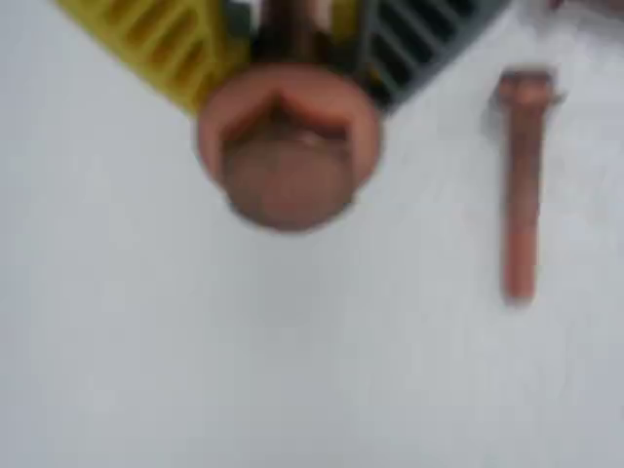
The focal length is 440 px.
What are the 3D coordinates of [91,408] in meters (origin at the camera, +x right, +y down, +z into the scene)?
(-0.121, 0.104, 0.257)

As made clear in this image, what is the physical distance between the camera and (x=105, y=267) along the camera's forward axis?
0.960 ft

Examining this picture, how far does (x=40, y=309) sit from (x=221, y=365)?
0.394 feet

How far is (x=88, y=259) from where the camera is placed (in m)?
0.294

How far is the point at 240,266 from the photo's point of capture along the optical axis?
29.5cm

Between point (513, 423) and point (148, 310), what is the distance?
23.2cm

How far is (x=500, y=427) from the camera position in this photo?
0.860 feet

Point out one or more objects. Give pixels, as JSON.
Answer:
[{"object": "copper-coloured bolt", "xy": [288, 146]}]

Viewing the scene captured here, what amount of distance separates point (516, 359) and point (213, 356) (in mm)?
189

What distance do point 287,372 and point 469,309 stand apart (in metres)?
0.125

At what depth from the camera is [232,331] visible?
278mm

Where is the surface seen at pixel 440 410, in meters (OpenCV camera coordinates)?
(0.082, 0.108, 0.264)

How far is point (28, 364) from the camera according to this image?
266 millimetres

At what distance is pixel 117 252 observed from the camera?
0.297m

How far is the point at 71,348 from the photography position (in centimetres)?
27.0
